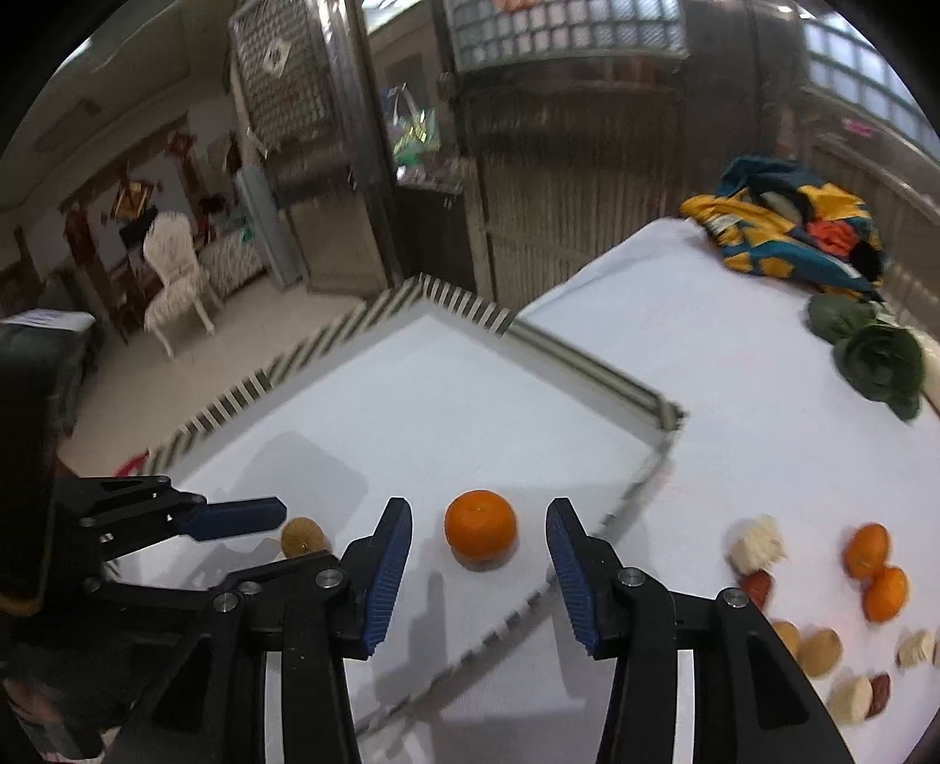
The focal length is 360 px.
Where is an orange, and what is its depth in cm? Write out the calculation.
Location: (480, 528)
Edge pixels: (445, 537), (517, 522)
Span in pixels = √((517 − 445)² + (537 − 522)²) = 74 px
Real span ≈ 3.1 cm
Depth = focal length × real span ÷ span in pixels = 360 × 3.1 ÷ 74 = 15.1 cm
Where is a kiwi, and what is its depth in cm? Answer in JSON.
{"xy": [303, 536], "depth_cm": 15.6}
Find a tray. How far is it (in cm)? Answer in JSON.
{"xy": [594, 359], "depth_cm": 18.4}
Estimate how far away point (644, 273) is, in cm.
31.3
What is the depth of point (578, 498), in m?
0.172
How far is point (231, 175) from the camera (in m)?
3.044
